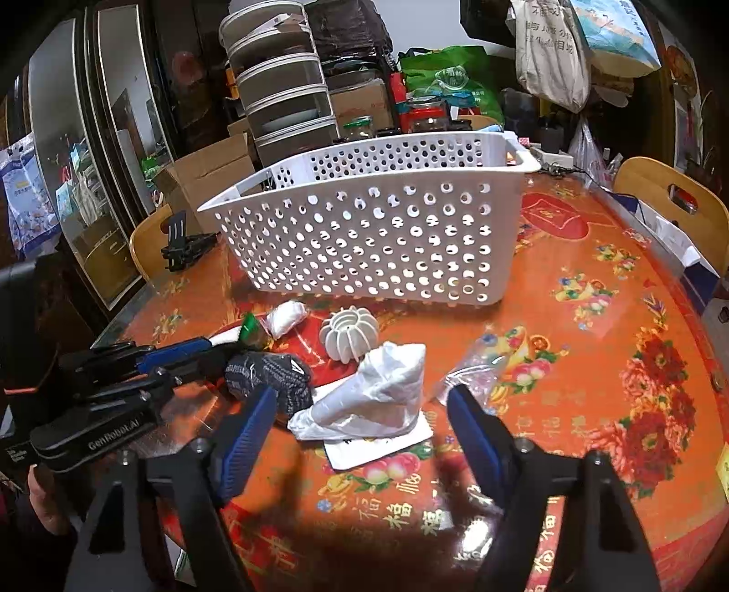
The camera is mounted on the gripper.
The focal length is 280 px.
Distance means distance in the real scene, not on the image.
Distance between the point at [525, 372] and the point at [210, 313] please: Approx. 13.5 in.
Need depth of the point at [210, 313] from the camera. Approx. 12.5 in.
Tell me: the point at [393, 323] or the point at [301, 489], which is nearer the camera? The point at [301, 489].
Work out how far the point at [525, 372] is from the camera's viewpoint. Approx. 6.7 in.
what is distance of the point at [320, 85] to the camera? Approx. 21.4 in.
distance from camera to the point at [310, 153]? Approx. 13.9 in.
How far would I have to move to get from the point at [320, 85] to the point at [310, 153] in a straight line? Approx. 16.0 in.
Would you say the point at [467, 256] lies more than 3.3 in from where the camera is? Yes.
